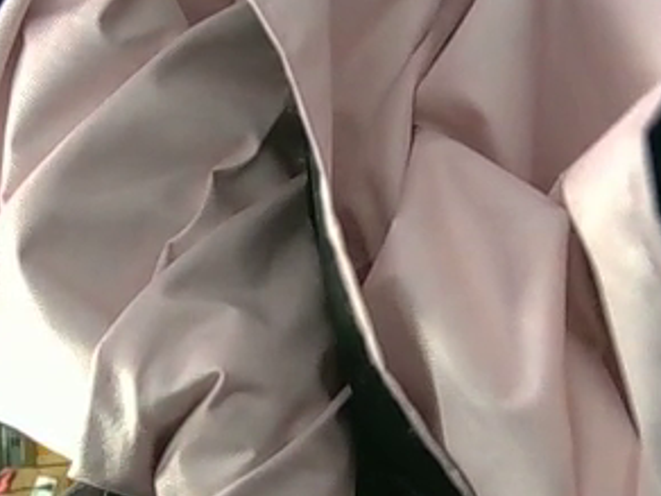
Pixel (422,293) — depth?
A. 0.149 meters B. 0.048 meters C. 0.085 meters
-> C
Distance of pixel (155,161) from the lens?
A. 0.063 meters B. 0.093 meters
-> B
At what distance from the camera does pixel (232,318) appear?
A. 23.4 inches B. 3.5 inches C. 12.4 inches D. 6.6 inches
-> B
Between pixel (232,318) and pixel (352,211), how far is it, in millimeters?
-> 17 millimeters
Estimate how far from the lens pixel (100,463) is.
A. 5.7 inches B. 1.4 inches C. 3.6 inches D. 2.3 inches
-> C
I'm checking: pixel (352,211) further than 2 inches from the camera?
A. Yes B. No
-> A
